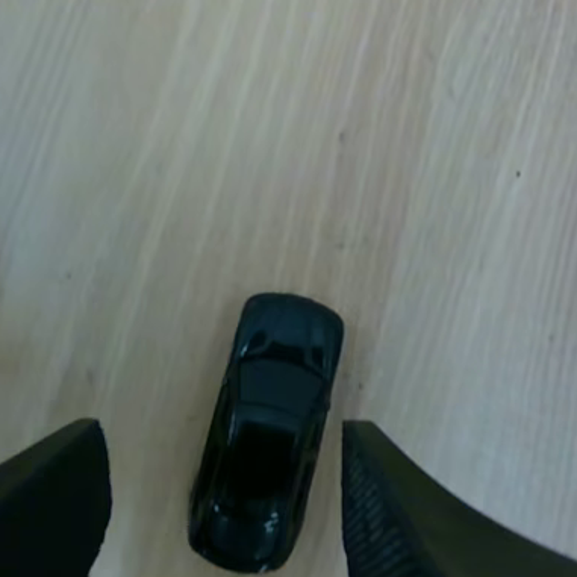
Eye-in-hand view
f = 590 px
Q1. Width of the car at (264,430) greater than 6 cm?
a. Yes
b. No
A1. b

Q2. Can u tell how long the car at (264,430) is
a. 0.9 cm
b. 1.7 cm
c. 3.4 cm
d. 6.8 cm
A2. d

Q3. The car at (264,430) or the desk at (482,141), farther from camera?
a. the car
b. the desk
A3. b

